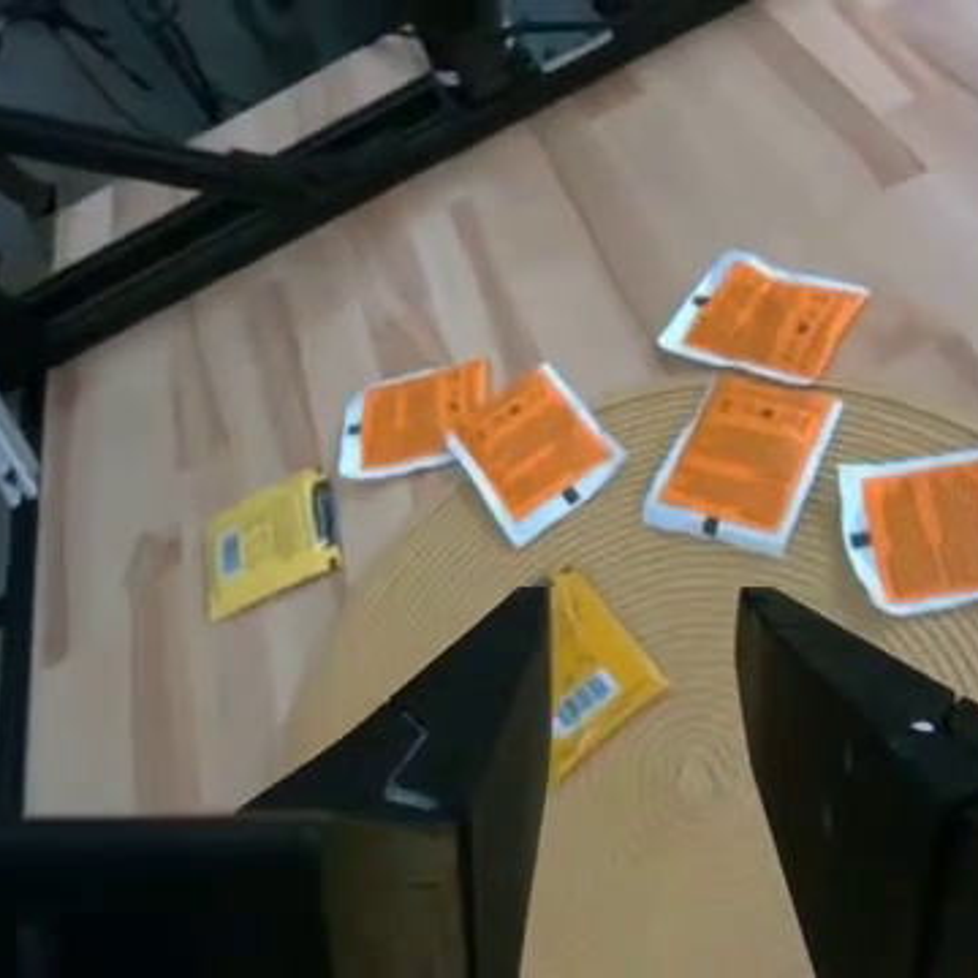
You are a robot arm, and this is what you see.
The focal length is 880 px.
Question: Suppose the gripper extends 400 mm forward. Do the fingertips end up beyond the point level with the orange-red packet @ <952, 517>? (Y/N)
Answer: Y

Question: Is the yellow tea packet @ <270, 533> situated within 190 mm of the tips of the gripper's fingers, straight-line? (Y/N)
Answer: N

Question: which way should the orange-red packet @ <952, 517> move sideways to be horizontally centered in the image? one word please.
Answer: left

